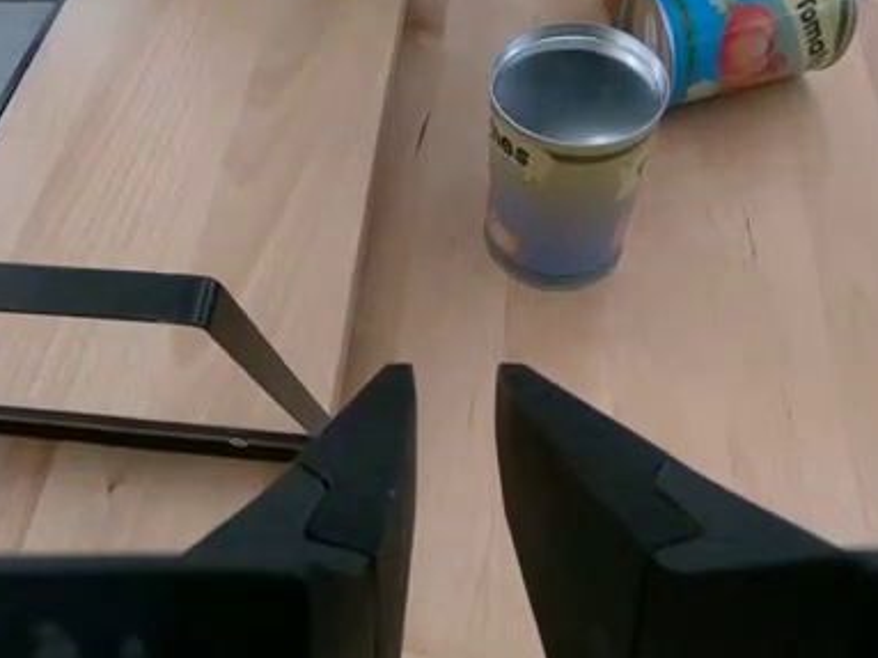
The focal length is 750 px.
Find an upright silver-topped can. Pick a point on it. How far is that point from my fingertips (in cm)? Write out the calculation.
Where the fingertips would meet: at (464, 409), depth ≈ 10.9 cm
Upright silver-topped can: at (576, 145), depth ≈ 26.8 cm
Ahead = object depth − fingertip depth = 26.8 − 10.9 = 15.9 cm
Right of the fingertips ≈ 5.6 cm
Down from the fingertips ≈ -6.8 cm
Total distance = √(ahead² + right² + down²) = √(15.9² + 5.6² + (-6.8)²) = 18.2 cm
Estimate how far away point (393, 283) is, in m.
0.36
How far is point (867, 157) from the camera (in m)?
0.37
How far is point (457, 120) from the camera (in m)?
0.41
